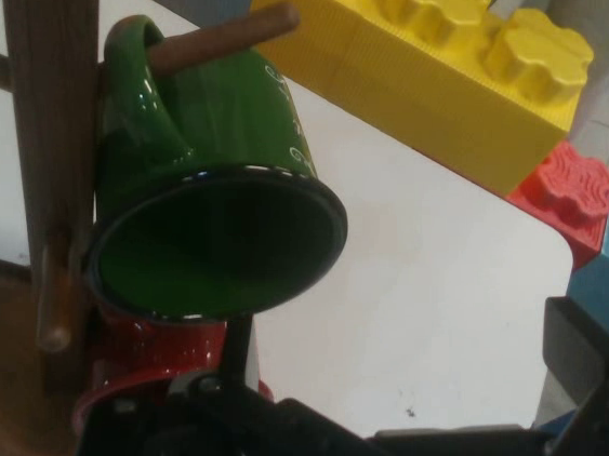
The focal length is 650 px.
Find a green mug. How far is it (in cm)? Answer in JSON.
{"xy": [219, 224], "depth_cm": 26.8}
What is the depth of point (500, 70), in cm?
82.0
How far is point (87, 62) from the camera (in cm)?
17.0
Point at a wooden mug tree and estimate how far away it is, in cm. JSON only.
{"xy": [8, 370], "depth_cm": 37.8}
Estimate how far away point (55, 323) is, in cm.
18.6
